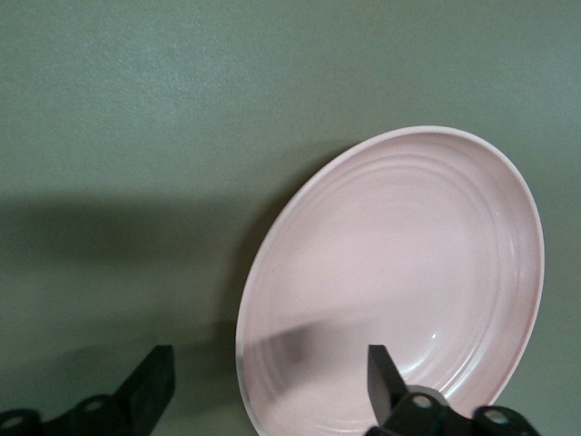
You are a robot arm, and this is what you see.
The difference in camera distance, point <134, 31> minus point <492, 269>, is -9 centimeters.
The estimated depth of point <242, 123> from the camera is 16 centimeters.
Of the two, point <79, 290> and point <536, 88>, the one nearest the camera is point <79, 290>.
